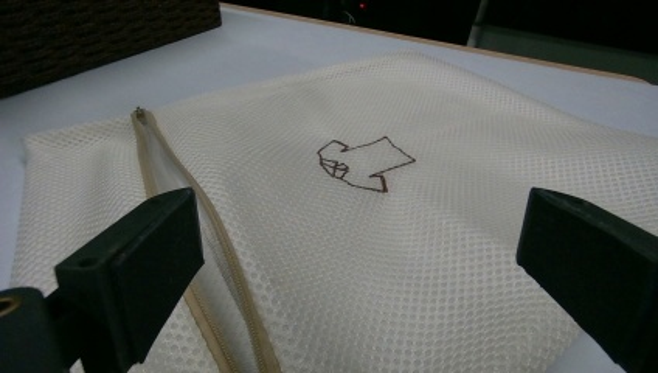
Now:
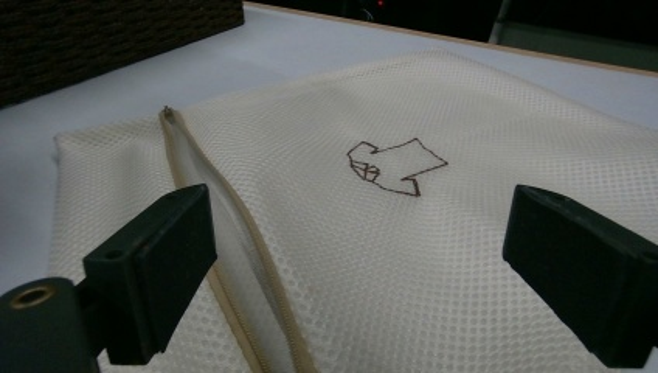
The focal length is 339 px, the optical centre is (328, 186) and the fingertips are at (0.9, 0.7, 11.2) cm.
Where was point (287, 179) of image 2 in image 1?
[255, 176]
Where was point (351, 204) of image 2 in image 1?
[318, 200]
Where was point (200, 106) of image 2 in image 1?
[173, 107]
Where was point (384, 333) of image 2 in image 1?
[345, 322]
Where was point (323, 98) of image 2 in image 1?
[296, 98]
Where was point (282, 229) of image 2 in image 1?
[247, 224]
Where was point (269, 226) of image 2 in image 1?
[234, 221]
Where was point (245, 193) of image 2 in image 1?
[212, 190]
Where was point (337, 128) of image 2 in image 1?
[309, 127]
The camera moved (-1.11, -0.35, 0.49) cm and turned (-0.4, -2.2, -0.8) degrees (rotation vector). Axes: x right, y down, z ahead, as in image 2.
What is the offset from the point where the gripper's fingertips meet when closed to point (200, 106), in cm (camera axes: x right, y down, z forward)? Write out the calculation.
Same point in image 1: (173, 107)
Lens distortion: small
Corrected for the turn = (173, 107) rotated by (0.4, 2.2, 0.8) degrees = (189, 104)
Parallax in x = 189 − 200 = -11 px
Pixels from centre = 189 − 328 = -139 px
Depth = (focal length × move right − pixels from centre × move ahead) ÷ parallax = (339 × (-1.11) − (-139) × 0.49) ÷ (-11) = (-376.29 − (-68.11)) ÷ (-11) = -308.18 ÷ (-11) = 28.0 cm
Right of the camera = (x − centre x) × depth ÷ focal length = (200 − 328) × 28.0 ÷ 339 = -10.6 cm
Down from the camera = (y − centre y) × depth ÷ focal length = (106 − 186) × 28.0 ÷ 339 = -6.6 cm
From the fingertips = (right, down, depth) − fingertips = (-10.6, -6.6, 28.0) − (0.9, 0.7, 11.2) = (-11.5, -7.3, 16.8) cm
Would closing now pinch that exact spot? no
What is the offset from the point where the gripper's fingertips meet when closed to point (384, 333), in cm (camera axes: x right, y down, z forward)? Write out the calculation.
Same point in image 1: (345, 322)
Lens distortion: small
Corrected for the turn = (345, 322) rotated by (0.4, 2.2, 0.8) degrees = (356, 320)
Parallax in x = 356 − 384 = -28 px
Pixels from centre = 356 − 328 = 28 px
Depth = (focal length × move right − pixels from centre × move ahead) ÷ parallax = (339 × (-1.11) − 28 × 0.49) ÷ (-28) = (-376.29 − 13.72) ÷ (-28) = -390.01 ÷ (-28) = 13.9 cm
Right of the camera = (x − centre x) × depth ÷ focal length = (384 − 328) × 13.9 ÷ 339 = 2.3 cm
Down from the camera = (y − centre y) × depth ÷ focal length = (333 − 186) × 13.9 ÷ 339 = 6.0 cm
From the fingertips = (right, down, depth) − fingertips = (2.3, 6.0, 13.9) − (0.9, 0.7, 11.2) = (1.4, 5.3, 2.7) cm
Would closing now pinch that exact spot? no
